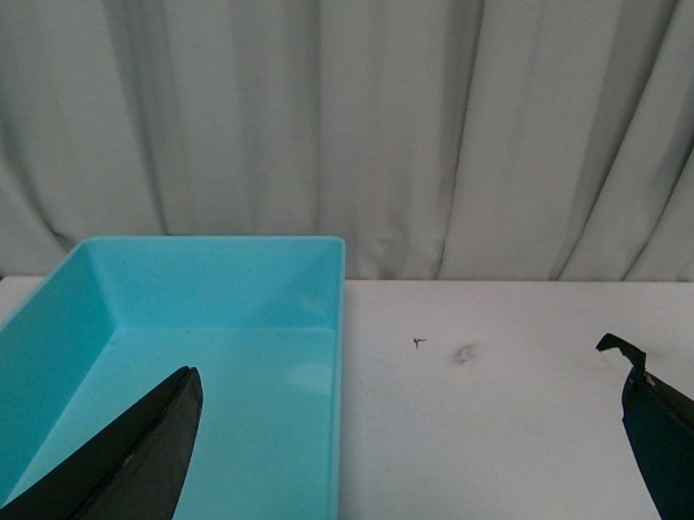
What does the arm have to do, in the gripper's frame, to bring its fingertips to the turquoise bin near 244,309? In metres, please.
0.117 metres to the left; 0.228 metres down; 0.344 metres forward

